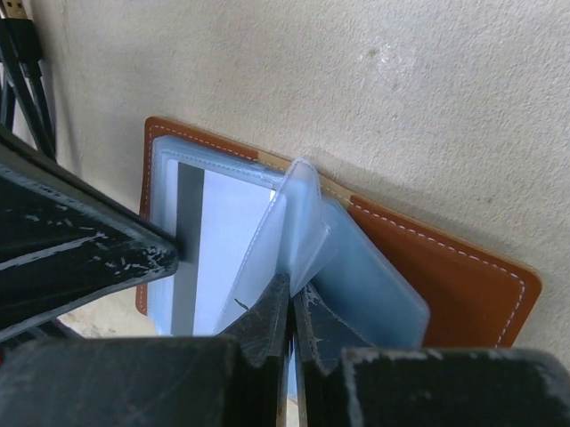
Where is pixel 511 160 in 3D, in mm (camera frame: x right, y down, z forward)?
(63, -15, 105)

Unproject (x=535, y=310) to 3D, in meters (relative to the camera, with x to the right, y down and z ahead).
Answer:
(0.074, 0.029, 0.111)

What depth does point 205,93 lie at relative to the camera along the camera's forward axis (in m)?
0.155

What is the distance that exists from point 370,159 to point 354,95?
2.1 centimetres

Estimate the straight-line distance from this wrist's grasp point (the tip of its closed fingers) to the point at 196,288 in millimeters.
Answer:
47

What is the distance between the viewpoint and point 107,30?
0.175 metres

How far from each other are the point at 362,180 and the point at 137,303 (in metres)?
0.144

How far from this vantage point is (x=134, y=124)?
18.1cm

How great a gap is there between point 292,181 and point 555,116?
7.9 cm

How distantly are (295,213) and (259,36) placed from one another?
0.063m

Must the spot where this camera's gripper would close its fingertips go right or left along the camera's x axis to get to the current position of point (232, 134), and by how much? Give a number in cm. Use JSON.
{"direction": "left", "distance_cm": 2.4}

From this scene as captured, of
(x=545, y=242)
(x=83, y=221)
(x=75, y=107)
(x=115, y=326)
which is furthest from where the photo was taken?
(x=115, y=326)

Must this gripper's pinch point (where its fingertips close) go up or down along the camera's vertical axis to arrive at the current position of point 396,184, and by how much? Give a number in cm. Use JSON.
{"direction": "up", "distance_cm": 3.8}

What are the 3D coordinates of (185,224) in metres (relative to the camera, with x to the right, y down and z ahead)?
(-0.041, 0.005, 0.162)

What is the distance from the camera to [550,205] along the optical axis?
4.03 inches

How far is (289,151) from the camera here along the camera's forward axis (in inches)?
5.58

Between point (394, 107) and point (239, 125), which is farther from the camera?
point (239, 125)

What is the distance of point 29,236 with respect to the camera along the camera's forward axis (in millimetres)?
125

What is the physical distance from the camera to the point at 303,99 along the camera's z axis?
0.133m

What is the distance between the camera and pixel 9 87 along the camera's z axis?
0.199m

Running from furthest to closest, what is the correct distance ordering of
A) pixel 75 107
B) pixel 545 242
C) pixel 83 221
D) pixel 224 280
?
pixel 75 107 > pixel 224 280 > pixel 83 221 > pixel 545 242

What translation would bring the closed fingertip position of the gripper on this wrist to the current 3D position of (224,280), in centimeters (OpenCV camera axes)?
(-2.8, 0.0, 1.3)

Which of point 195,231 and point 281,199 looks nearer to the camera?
point 281,199

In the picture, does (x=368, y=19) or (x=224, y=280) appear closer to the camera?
(x=368, y=19)

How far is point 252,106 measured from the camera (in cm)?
14.5

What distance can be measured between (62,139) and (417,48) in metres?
0.191

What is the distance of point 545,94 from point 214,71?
0.111 metres
